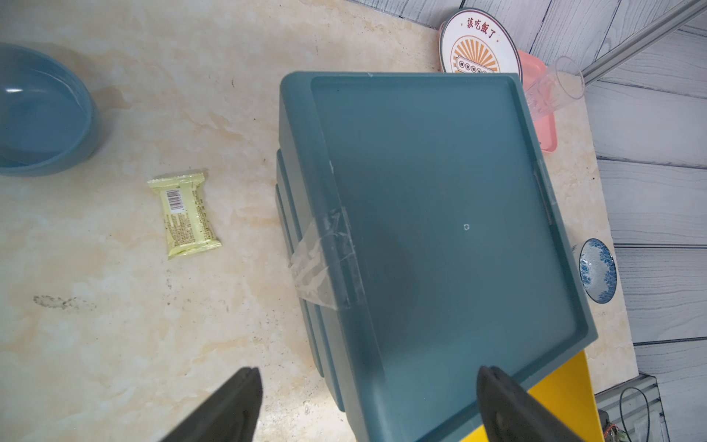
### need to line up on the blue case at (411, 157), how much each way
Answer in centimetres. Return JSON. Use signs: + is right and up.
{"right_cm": 3.1, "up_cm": 5.8}

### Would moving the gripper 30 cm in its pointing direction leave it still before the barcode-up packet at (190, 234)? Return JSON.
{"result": false}

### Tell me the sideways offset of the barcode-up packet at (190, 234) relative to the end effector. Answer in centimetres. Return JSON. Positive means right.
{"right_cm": -19.6}

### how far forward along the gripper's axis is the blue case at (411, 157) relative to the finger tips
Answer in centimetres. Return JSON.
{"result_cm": 9.1}

